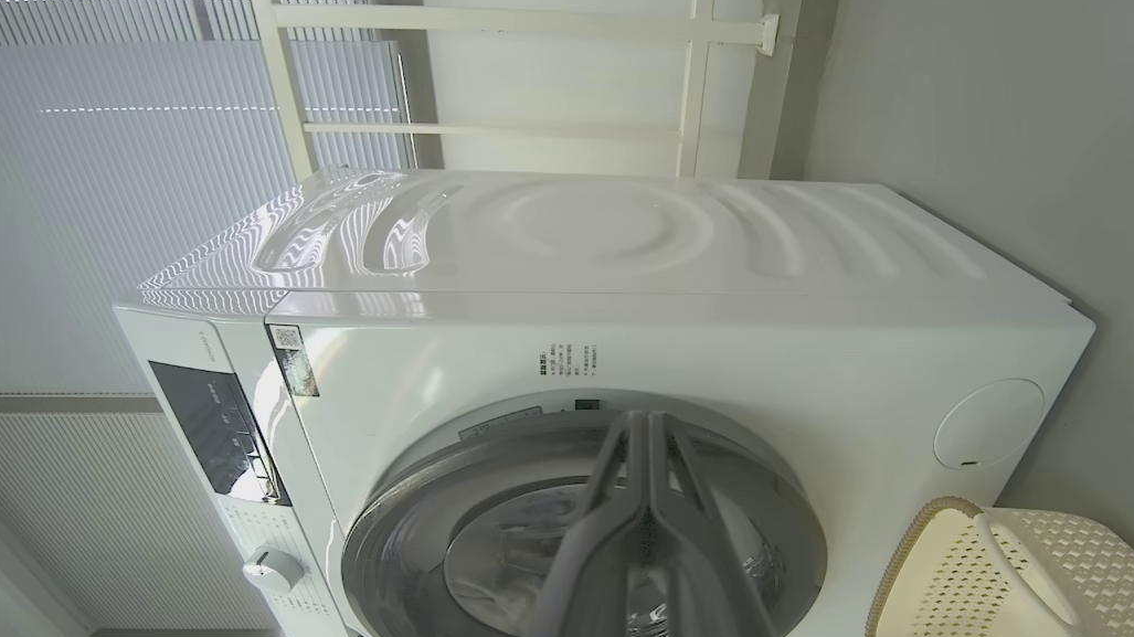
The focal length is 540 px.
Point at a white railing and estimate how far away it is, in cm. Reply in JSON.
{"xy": [698, 29], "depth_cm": 98.7}
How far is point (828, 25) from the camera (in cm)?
95.2
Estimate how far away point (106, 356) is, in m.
1.201
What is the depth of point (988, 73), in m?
0.585
